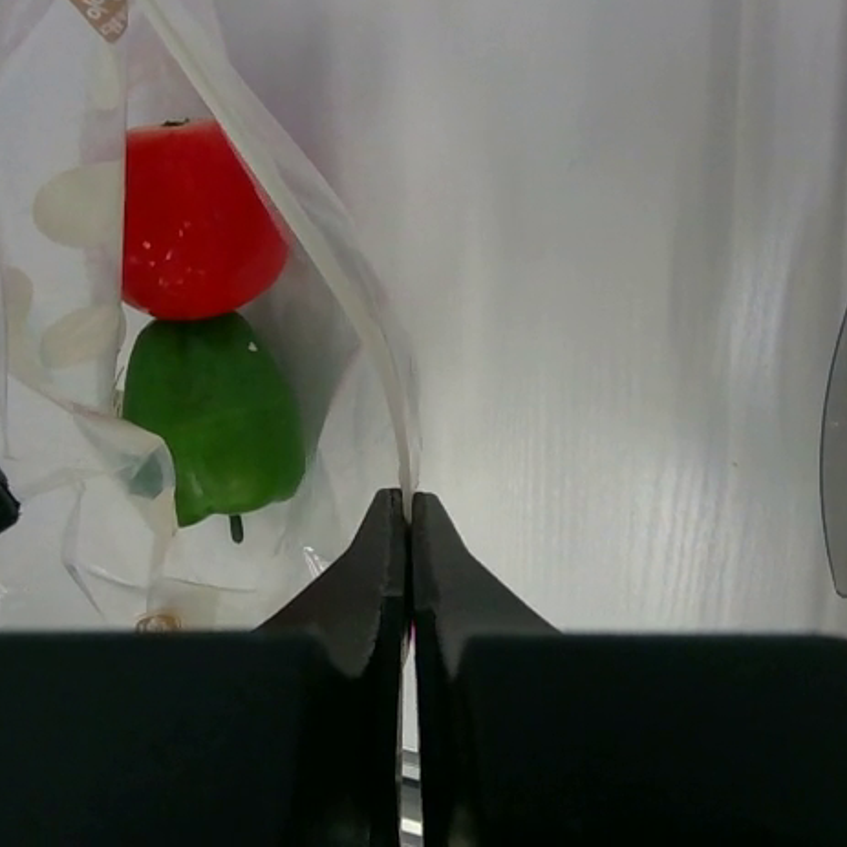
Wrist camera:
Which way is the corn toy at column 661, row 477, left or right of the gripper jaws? I can't spot any corn toy.
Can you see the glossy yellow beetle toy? no
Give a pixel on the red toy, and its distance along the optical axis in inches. column 200, row 218, 10.4 inches
